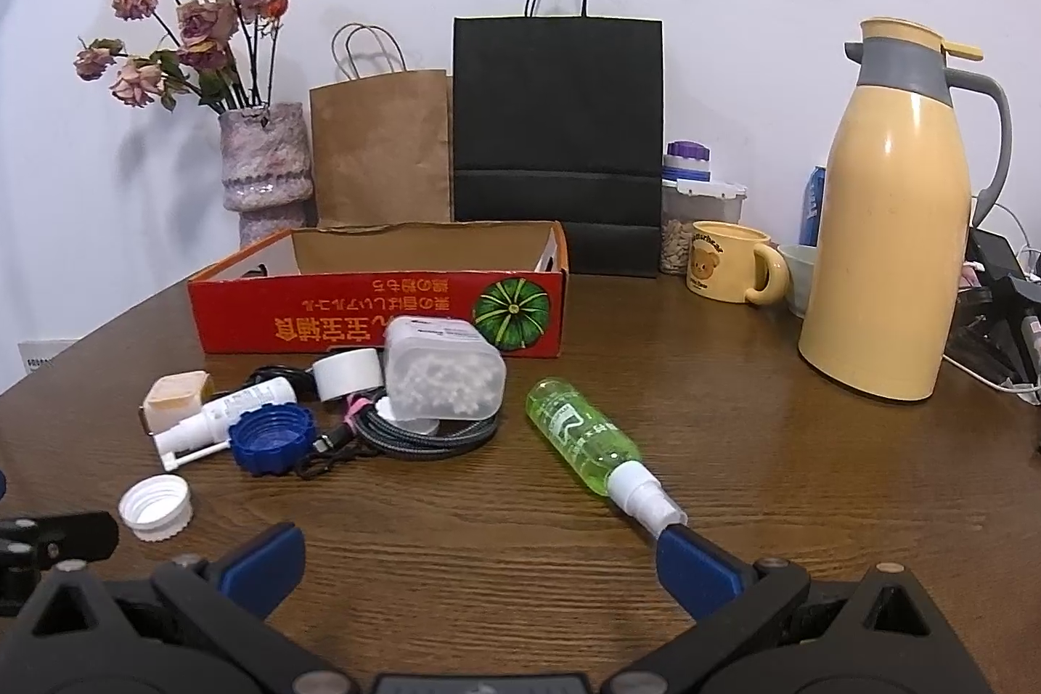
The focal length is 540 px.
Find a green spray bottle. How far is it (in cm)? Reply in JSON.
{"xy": [587, 439], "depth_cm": 27.0}
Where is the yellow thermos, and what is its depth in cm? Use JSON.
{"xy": [896, 225], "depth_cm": 29.7}
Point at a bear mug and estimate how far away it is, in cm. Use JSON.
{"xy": [729, 272], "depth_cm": 54.1}
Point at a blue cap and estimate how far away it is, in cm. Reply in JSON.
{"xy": [273, 437], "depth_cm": 30.1}
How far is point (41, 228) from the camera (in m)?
0.849
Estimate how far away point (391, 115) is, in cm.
63.9
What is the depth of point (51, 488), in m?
0.272
